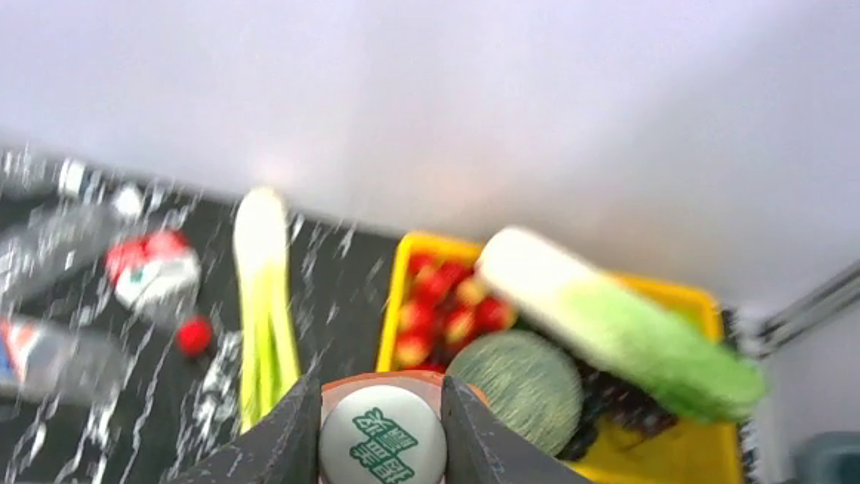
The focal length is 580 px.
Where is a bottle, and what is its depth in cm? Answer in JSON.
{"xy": [12, 267], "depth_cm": 60.1}
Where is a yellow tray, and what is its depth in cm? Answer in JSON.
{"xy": [697, 453], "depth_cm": 63.4}
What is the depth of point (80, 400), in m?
0.587
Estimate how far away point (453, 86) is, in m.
0.528
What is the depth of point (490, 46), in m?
0.485
